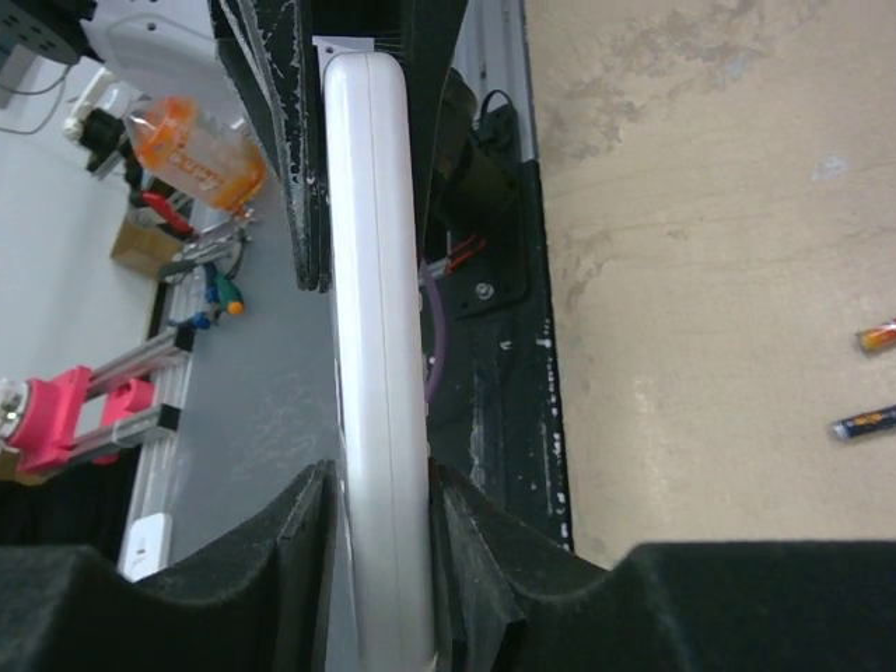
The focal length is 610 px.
Compute the distance from the fingertips to the dark battery seen at (895, 416). Answer: 27.3cm
Compute the distance from the fingertips to the reddish-orange battery seen at (874, 336). Answer: 28.6cm
